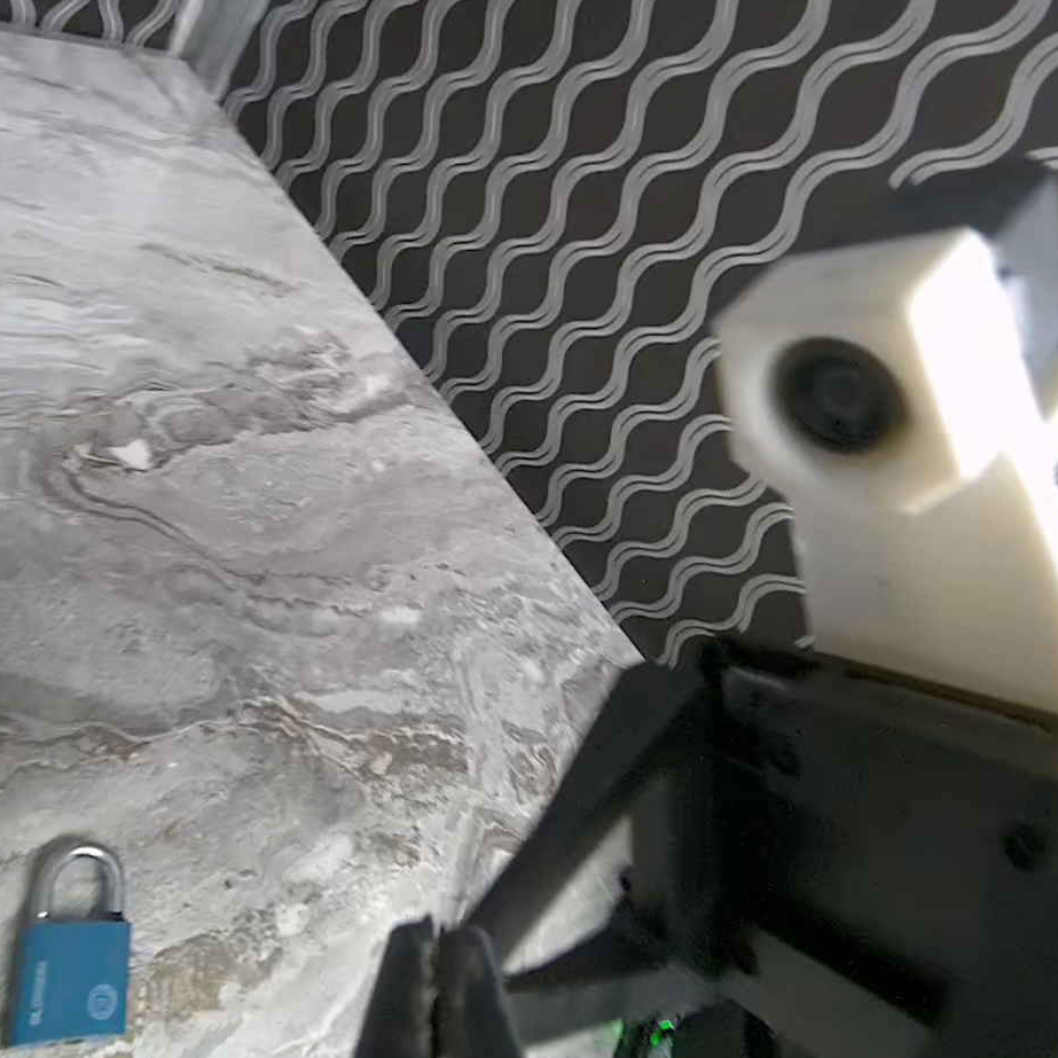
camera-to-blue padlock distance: 27cm
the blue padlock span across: 4cm
